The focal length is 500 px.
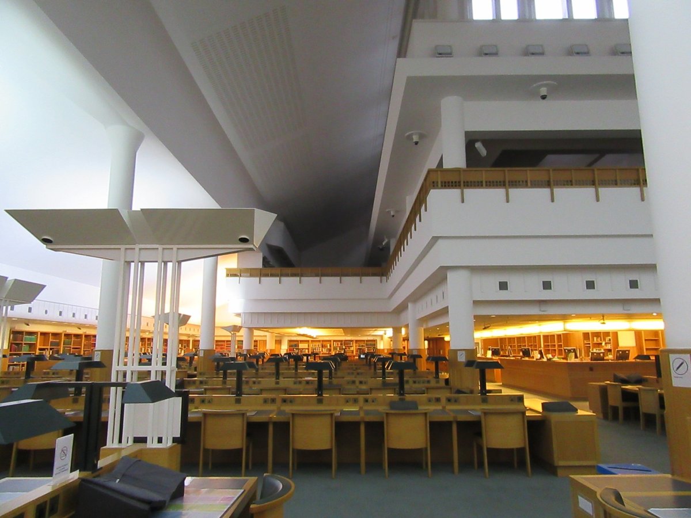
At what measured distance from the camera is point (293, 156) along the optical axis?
1460 cm

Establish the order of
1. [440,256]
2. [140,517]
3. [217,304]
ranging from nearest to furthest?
[140,517] → [440,256] → [217,304]

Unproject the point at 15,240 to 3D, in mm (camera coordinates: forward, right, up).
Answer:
(10773, -7094, 403)

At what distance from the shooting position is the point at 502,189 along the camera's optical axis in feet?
26.3

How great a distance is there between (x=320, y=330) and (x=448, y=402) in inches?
657

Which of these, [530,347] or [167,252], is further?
[530,347]

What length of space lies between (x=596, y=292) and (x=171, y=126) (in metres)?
7.70

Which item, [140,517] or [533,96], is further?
[533,96]

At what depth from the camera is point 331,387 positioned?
7188mm

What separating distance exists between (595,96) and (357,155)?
28.6ft

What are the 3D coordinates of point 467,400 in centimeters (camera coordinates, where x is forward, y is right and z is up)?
(573, 139, -162)

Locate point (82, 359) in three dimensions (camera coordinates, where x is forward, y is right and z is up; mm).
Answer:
(7137, -3747, -1432)

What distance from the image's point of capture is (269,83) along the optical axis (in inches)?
406

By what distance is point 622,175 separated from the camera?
8.21 meters

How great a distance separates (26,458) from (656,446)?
23.8ft

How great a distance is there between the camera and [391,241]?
2125cm

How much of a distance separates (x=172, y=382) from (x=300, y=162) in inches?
486

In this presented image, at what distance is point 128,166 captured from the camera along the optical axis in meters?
8.03

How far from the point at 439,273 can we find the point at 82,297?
11453 mm

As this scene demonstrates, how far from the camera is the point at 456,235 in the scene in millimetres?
7867

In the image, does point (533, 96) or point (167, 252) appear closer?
point (167, 252)

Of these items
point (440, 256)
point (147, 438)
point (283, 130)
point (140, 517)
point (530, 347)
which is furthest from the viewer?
point (530, 347)

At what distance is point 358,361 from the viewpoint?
68.0 feet
